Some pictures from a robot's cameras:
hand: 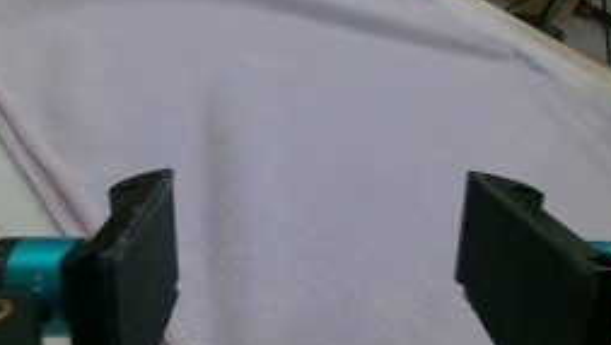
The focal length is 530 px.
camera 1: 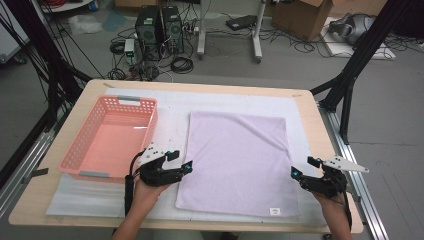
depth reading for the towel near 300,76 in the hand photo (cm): 30.6
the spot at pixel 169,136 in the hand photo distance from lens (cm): 23.0
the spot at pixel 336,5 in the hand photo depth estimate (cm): 39.7
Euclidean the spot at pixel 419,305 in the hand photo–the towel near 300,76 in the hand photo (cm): 15.7
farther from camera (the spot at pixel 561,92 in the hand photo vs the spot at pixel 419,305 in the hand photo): spot at pixel 561,92 in the hand photo
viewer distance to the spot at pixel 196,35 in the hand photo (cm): 30.7
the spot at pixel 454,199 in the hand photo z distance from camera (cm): 25.8
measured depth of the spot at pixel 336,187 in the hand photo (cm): 23.8
